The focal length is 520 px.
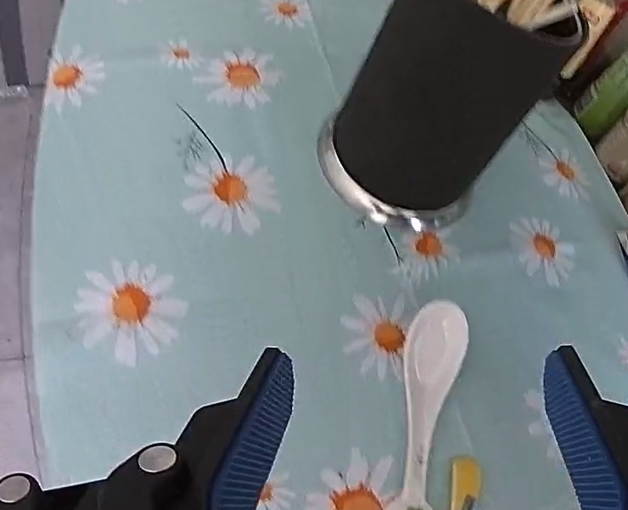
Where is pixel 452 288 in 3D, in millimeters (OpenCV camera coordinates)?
(90, 22, 333)

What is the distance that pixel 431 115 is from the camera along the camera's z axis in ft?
0.901

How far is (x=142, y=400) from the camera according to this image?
0.253 meters

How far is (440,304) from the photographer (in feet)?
0.943

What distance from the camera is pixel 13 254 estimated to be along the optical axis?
45.42 inches

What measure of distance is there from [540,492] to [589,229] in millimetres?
232

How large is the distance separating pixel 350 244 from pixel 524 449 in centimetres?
16.8

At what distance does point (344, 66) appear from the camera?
41.8 cm

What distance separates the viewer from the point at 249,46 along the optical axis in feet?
1.317

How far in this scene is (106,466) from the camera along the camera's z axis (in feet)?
0.761

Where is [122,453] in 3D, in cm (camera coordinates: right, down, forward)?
(-9.9, 9.7, 23.7)

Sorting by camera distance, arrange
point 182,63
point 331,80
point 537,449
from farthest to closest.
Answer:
1. point 331,80
2. point 182,63
3. point 537,449

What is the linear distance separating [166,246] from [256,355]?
0.268 feet

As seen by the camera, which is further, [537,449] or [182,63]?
[182,63]

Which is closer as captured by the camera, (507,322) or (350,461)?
(350,461)

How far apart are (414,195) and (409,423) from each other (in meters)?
0.144

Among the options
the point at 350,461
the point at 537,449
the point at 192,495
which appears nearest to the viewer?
the point at 192,495

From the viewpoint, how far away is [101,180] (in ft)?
1.013

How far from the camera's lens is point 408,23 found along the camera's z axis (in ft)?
0.822

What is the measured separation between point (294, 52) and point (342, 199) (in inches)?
5.86

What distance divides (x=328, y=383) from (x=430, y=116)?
157mm

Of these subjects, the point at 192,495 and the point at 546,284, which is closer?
the point at 192,495

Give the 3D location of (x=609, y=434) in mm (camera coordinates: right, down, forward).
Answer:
(51, 33, 79)
